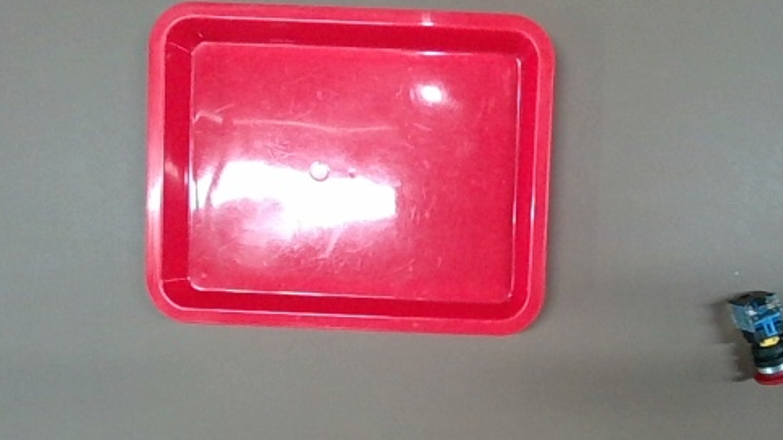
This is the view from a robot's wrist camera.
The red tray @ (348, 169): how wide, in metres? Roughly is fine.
It's about 0.33 metres across.
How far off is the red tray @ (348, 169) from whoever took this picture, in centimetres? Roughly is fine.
Close to 54 centimetres.
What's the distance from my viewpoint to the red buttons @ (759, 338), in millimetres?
About 526 millimetres from the camera.
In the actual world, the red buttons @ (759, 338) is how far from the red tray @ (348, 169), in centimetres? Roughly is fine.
About 38 centimetres.
